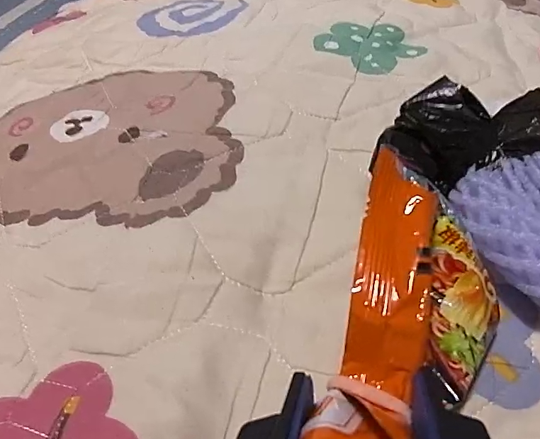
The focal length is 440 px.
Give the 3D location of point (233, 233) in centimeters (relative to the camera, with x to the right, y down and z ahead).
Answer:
(-1.8, 0.7, 21.1)

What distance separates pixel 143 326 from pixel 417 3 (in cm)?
43.8

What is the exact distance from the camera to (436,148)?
0.19 metres

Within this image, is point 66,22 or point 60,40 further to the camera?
point 66,22

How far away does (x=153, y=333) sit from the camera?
17.2 cm

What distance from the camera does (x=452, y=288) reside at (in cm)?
14.0

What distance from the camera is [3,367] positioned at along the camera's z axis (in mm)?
160

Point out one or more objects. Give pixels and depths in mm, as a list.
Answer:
- orange snack wrapper [387, 291]: 126 mm

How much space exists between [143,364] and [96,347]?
24 millimetres

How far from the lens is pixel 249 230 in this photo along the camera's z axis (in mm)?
212

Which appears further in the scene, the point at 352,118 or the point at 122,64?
the point at 122,64

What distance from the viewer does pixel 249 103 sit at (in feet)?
0.96

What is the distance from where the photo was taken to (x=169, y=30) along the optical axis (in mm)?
399

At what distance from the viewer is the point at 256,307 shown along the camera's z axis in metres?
0.18

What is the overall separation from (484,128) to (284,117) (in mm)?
127

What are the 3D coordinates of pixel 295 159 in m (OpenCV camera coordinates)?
(0.014, -0.034, 0.249)

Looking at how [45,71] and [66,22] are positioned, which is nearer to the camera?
[45,71]

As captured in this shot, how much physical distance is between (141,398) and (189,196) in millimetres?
112
